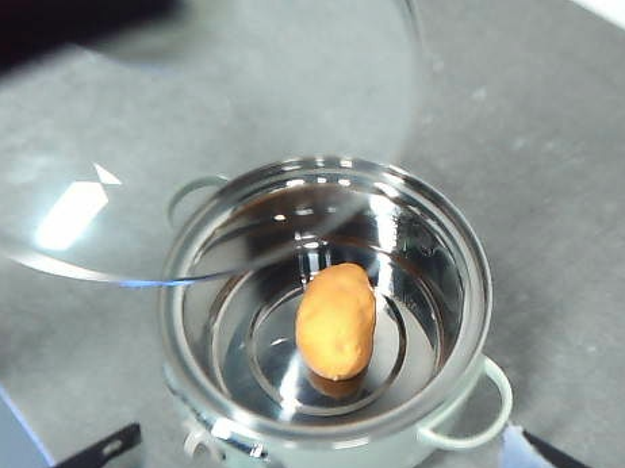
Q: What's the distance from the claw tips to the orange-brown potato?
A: It measures 31.7 cm.
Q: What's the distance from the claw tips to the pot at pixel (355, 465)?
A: It measures 28.7 cm.
